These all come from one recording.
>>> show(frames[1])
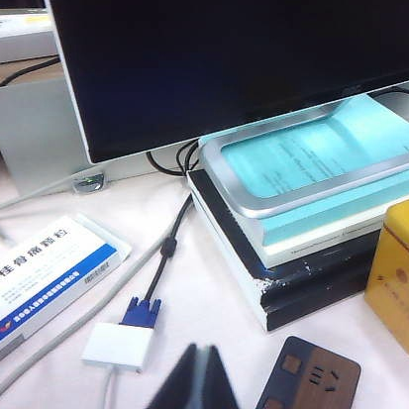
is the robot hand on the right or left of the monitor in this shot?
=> Left.
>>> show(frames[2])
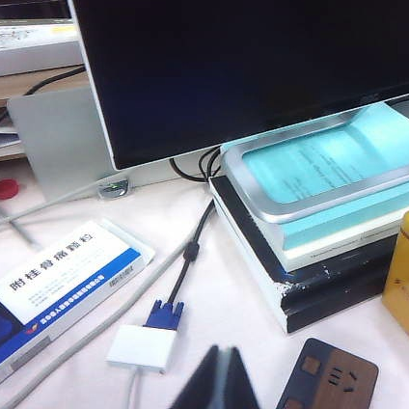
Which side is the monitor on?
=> Right.
